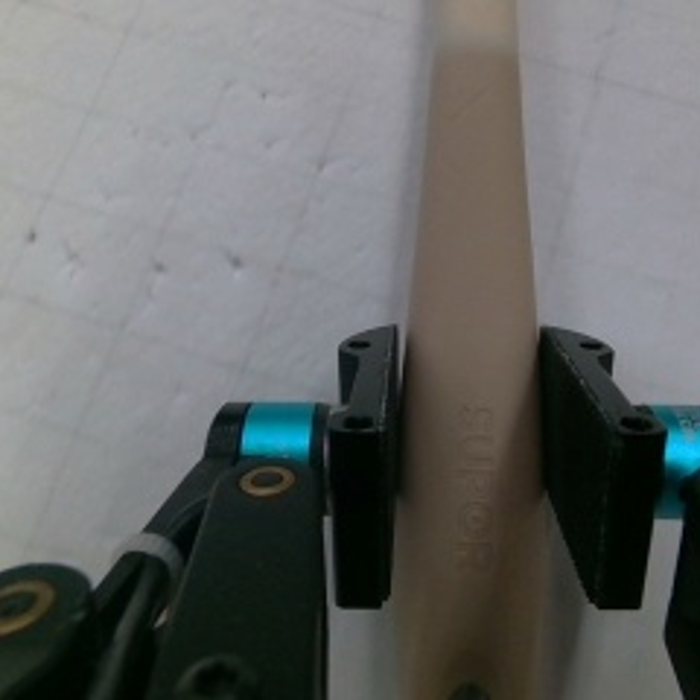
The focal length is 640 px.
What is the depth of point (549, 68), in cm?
13.1
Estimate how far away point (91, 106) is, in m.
0.13
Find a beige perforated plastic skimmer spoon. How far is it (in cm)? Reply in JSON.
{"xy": [468, 333], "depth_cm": 9.2}
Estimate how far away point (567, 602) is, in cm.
10.7
